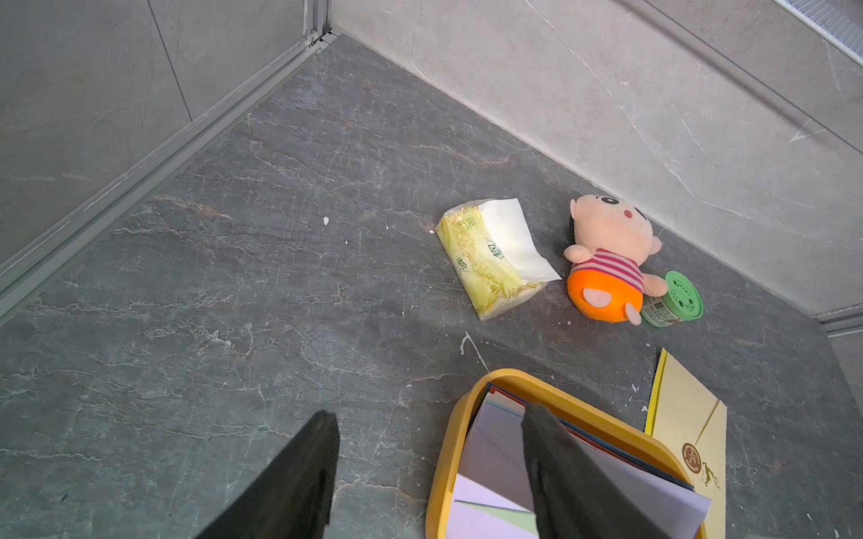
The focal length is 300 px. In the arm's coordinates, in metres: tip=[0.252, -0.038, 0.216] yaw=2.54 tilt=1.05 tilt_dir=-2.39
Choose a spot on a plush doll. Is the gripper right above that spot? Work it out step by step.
Plush doll: at (616, 240)
Spot straight below the gripper: (348, 442)
Error right in the image ≈ 0.303 m
Error up in the image ≈ 0.215 m
Image right, in the arm's axes = (cos(yaw), sin(yaw)) = (cos(2.54), sin(2.54)) = (-0.824, 0.566)
Image up, in the arm's axes = (-sin(yaw), cos(yaw)) = (-0.566, -0.824)
Move = error right * image right + error up * image up = 0.303 * (-0.824, 0.566) + 0.215 * (-0.566, -0.824) = (-0.371, -0.006) m
Target = tip + move = (0.252, -0.038) + (-0.371, -0.006) = (-0.119, -0.044) m
Distance to move = sqrt((-0.371)^2 + (-0.006)^2) = 0.371 m
Lined up (within 0.02 m)? 0.371 >= 0.02, so no
